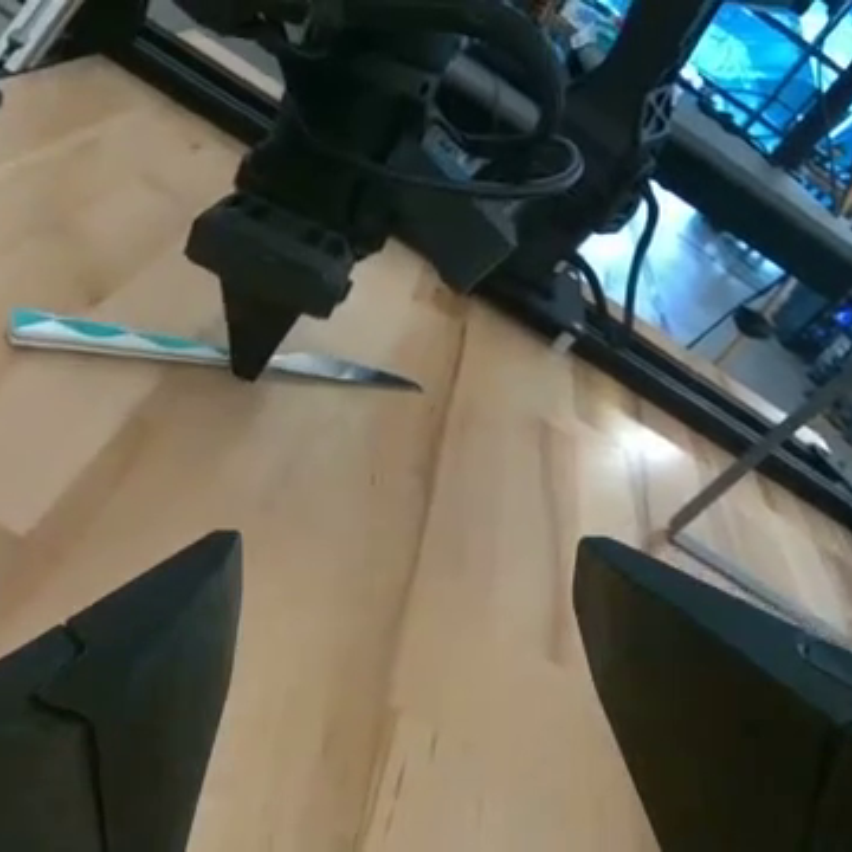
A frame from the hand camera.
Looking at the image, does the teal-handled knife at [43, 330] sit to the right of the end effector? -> no
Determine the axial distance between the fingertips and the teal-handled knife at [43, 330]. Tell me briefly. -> 0.223 m.
